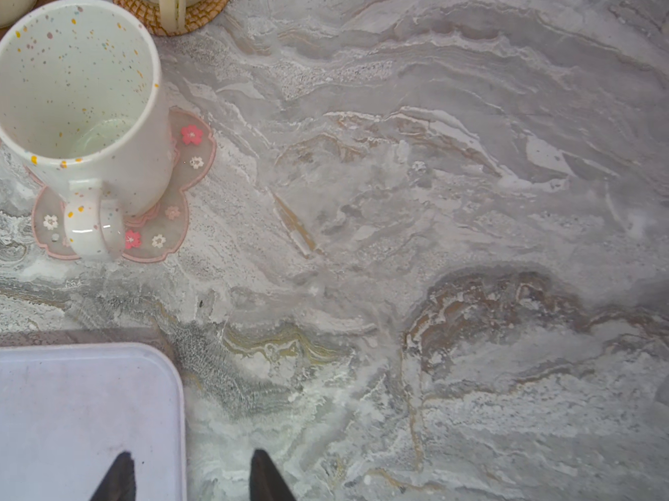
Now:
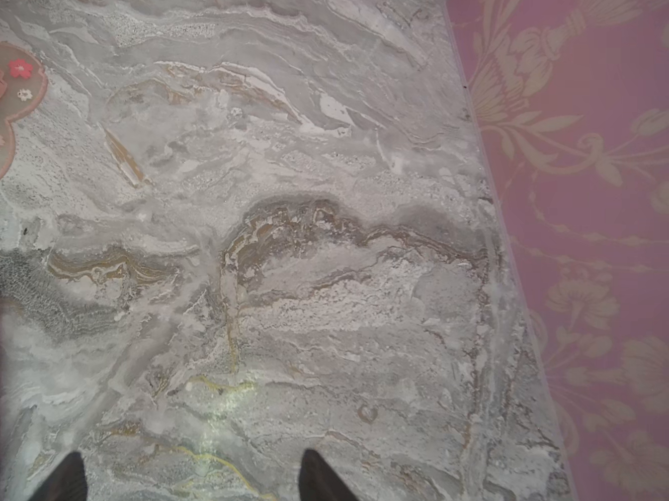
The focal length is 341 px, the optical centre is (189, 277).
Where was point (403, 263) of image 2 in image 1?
[642, 356]
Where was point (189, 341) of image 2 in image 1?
[367, 430]
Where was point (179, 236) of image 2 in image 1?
[354, 313]
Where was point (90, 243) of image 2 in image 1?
[262, 318]
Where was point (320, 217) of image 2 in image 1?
[525, 295]
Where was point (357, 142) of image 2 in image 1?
[578, 198]
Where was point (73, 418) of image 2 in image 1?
hidden
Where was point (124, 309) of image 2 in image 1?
[298, 390]
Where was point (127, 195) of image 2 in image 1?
[298, 266]
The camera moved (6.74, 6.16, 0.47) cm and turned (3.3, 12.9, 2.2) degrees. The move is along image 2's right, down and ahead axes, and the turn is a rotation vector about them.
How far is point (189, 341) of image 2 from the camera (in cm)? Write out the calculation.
In image 1: (367, 430)
Lens distortion: small, but non-square pixels can throw off triangulation
Estimated depth ≈ 23.0 cm
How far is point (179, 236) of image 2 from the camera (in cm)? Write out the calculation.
In image 1: (354, 313)
Lens distortion: small
Without the rotation = (354, 313) rotated by (-3.3, -12.9, -2.2) degrees = (270, 325)
Disparity in x = 270 - 179 = 91 px
Pixels from centre = 270 - 189 = 81 px
Depth = (focal length · move right - pixels from centre · move ahead) / disparity = (341 · 6.74 - 81 · 0.47) / 91 = (2298.34 - 38.07) / 91 = 2260.27 / 91 = 24.8 cm
